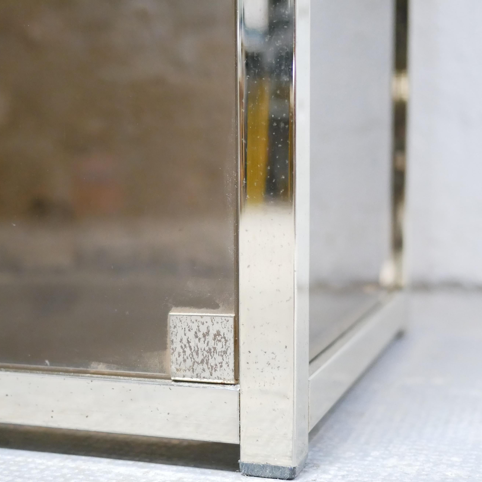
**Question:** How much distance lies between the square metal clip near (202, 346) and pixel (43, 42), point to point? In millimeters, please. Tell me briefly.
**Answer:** I get 117mm.

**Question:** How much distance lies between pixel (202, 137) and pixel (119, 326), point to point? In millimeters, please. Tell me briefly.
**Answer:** I get 71mm.

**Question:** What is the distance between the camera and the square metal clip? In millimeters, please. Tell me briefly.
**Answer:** Around 420mm.

